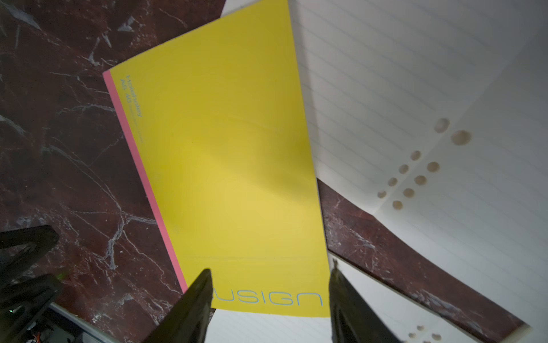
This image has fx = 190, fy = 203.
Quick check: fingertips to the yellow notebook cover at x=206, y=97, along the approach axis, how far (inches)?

3.1 inches.

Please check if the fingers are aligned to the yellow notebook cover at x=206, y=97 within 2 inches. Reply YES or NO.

NO

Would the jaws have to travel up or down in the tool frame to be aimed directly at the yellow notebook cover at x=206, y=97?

Up.

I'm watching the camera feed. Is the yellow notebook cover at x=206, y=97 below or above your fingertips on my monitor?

Above.

